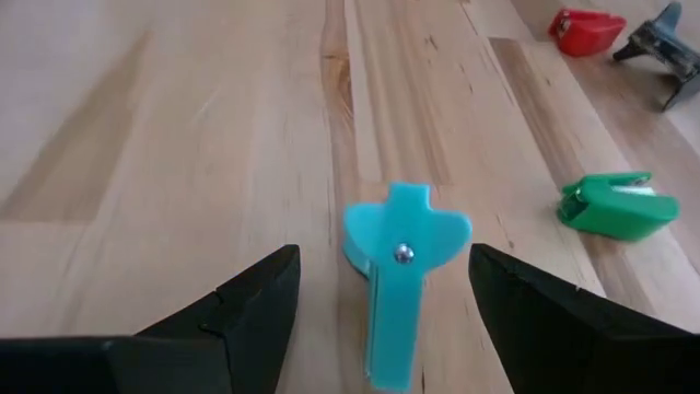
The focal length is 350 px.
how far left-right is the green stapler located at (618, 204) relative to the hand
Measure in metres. 0.089 metres right, approximately.
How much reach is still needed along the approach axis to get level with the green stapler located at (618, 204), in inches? Still 1.1 inches.
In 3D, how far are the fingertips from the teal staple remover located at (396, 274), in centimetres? roughly 1.8 centimetres
